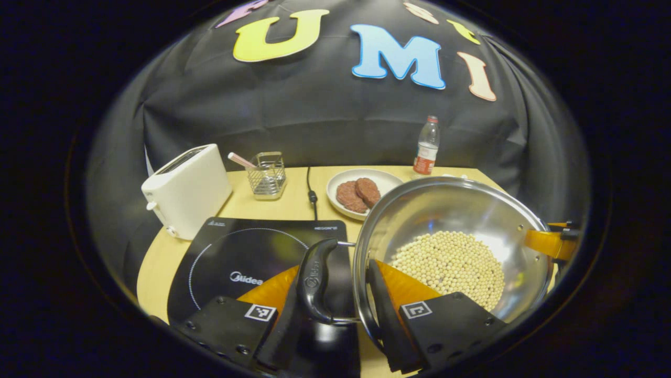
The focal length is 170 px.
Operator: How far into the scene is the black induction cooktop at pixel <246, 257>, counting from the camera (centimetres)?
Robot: 20.3cm from the camera.
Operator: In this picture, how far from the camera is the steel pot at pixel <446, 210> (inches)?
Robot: I'd say 8.1in.
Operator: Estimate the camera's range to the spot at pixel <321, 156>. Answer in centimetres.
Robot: 55.8cm, roughly.
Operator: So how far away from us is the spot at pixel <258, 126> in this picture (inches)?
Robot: The depth is 18.3in.
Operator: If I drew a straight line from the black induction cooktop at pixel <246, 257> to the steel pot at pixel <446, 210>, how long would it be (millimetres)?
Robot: Around 303mm.
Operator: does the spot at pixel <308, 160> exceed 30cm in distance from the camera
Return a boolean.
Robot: true
